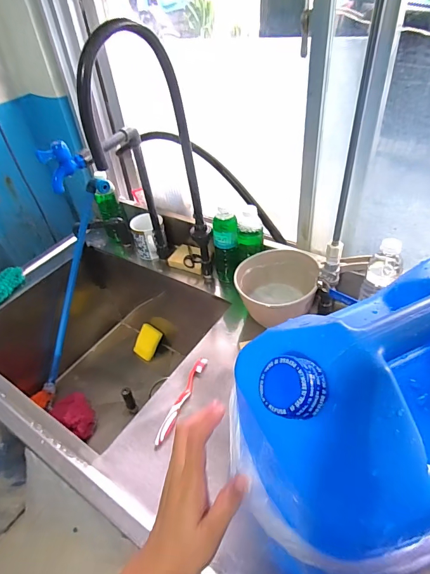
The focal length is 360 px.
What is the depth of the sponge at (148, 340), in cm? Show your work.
Edges: (154, 326), (139, 358)
Real size ≈ 11.3 cm
Size in pixels = √((154 − 139)² + (358 − 326)²) = 35 px
Depth = focal length × real size ÷ size in pixels = 360 × 11.3 ÷ 35 = 116.2 cm
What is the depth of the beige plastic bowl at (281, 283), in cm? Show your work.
Edges: (234, 286), (317, 286)
Real size ≈ 18.1 cm
Size in pixels = 317 − 234 = 83 px
Depth = focal length × real size ÷ size in pixels = 360 × 18.1 ÷ 83 = 78.5 cm
